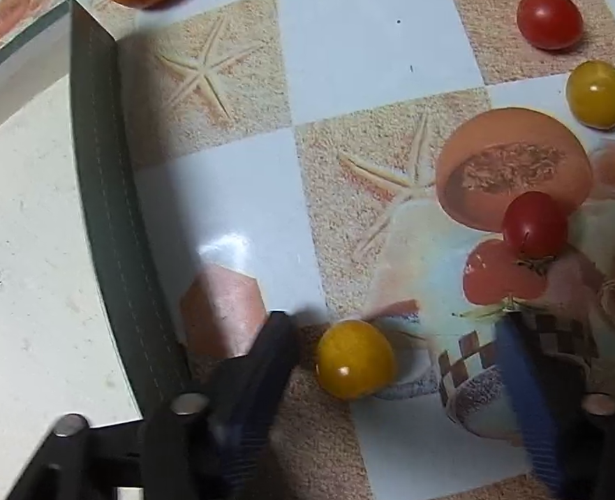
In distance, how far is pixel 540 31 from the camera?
0.368 ft

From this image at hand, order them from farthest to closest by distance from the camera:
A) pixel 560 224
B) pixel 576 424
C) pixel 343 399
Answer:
pixel 343 399, pixel 560 224, pixel 576 424

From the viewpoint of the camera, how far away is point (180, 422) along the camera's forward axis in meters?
0.077

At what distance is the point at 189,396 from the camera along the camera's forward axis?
0.084 meters

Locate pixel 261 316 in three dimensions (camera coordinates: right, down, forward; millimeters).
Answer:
(-15, 21, 133)

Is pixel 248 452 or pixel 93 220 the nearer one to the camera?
pixel 248 452

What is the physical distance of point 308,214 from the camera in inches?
5.28

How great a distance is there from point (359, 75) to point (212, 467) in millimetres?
124

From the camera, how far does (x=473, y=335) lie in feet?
0.390

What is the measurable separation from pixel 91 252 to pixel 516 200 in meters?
0.122

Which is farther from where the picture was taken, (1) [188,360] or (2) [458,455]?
(1) [188,360]

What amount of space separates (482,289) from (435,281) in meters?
0.014

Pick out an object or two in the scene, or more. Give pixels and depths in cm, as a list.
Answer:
- yellow tomato [355,359]: 10.9 cm

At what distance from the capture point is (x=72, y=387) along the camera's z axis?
0.142 meters

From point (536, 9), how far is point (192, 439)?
0.501 ft

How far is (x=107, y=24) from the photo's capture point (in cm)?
16.8

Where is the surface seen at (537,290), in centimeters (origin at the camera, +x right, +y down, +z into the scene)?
(6.8, 1.3, 11.6)

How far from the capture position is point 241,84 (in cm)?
14.6
